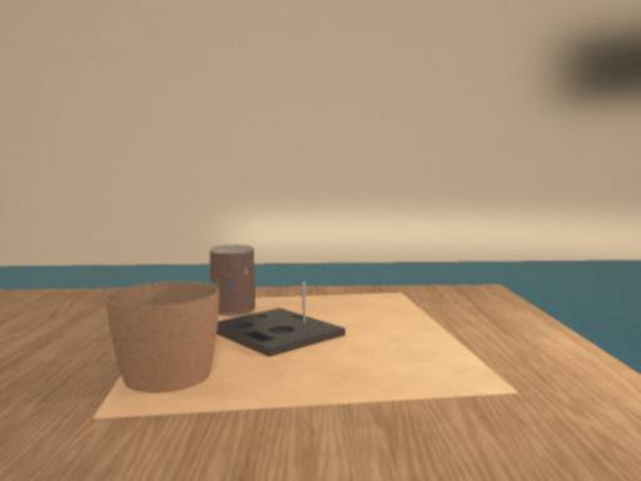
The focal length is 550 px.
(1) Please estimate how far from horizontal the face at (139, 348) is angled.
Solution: 82 deg.
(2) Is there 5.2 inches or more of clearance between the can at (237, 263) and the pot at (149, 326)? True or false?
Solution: True.
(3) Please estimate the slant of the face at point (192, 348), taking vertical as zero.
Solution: 8 deg.
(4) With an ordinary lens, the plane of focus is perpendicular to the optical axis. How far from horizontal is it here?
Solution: 82 deg.
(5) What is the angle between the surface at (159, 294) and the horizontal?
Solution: 87 deg.
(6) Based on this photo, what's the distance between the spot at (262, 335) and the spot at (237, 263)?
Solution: 6.4 inches.
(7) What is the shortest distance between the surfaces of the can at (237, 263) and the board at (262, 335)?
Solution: 1.4 inches.
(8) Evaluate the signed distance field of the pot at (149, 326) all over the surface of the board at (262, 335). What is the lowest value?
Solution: 2.9 inches.
